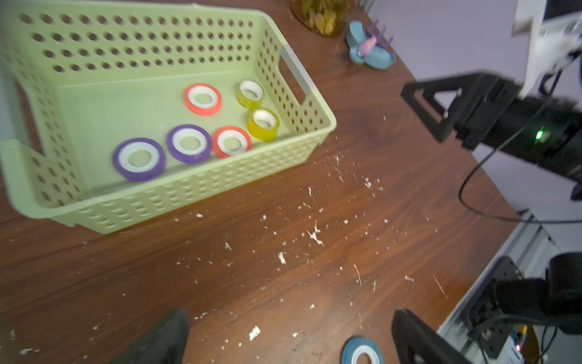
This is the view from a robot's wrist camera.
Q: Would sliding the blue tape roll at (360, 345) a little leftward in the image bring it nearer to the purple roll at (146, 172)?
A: yes
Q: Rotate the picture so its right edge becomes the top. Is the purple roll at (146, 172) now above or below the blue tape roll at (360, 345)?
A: below
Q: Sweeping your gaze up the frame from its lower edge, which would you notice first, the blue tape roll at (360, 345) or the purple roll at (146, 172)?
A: the blue tape roll
